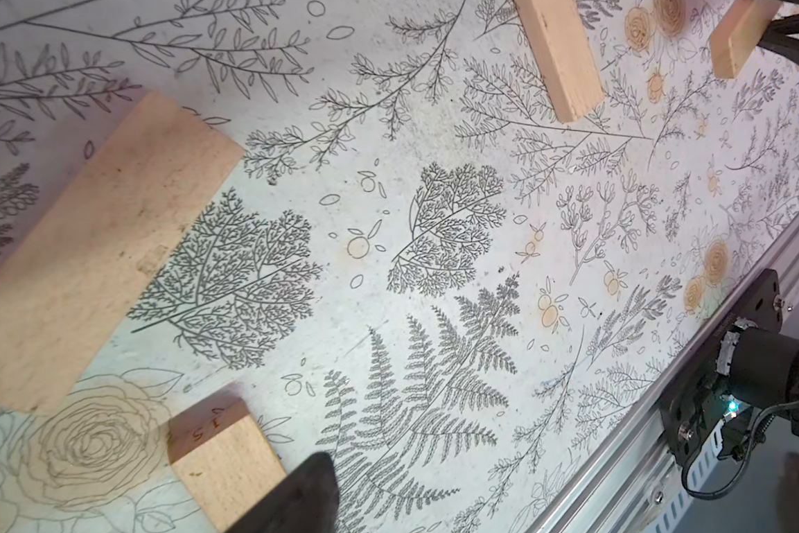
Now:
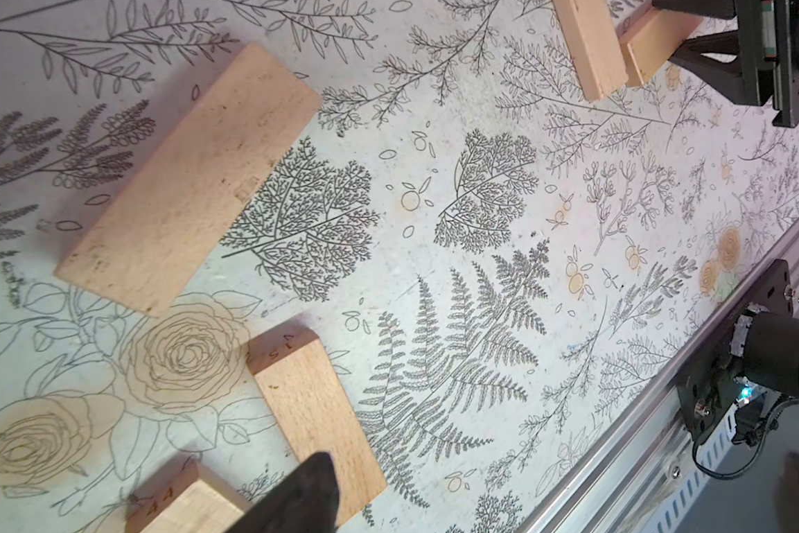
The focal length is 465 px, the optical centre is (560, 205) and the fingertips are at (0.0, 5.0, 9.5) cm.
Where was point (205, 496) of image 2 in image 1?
out of view
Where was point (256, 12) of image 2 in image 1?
[162, 51]
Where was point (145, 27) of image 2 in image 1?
[19, 79]
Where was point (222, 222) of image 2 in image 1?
[124, 299]
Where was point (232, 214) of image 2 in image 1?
[137, 288]
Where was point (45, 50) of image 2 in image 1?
out of view
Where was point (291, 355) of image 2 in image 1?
[217, 436]
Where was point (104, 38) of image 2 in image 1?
out of view
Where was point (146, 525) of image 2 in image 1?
out of view
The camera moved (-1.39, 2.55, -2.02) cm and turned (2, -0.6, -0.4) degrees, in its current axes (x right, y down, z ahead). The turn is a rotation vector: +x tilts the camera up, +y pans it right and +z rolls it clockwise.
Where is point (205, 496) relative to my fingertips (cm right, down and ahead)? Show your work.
Same point in image 1: out of view, so can't triangulate
Depth by eye ≈ 16.3 cm
Right of the camera ≈ -12.5 cm
Down from the camera ≈ 9.5 cm
From the fingertips = (right, down, depth) - fingertips = (-12.5, 9.5, 16.3) - (0.0, 5.0, 9.5) = (-12.5, 4.5, 6.8) cm
Would closing now pinch that exact spot? no
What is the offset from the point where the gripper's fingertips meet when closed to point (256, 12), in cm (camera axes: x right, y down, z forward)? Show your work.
Same point in image 1: (162, 51)
Lens distortion: small
Without the rotation = (162, 51) rotated by (-2, 0.6, 0.4) degrees = (176, 67)
Shift in x = 176 - 256 = -80 px
Pixels from centre = 176 - 560 = -384 px
Depth = (focal length · move right - pixels from centre · move ahead) / shift = (465 · (-1.39) - (-384) · (-2.02)) / (-80) = (-646.35 - 775.68) / (-80) = -1422.03 / (-80) = 17.8 cm
Right of the camera ≈ -11.6 cm
Down from the camera ≈ -7.0 cm
From the fingertips = (right, down, depth) - fingertips = (-11.6, -7.0, 17.8) - (0.0, 5.0, 9.5) = (-11.6, -12.0, 8.3) cm
Would closing now pinch that exact spot? no
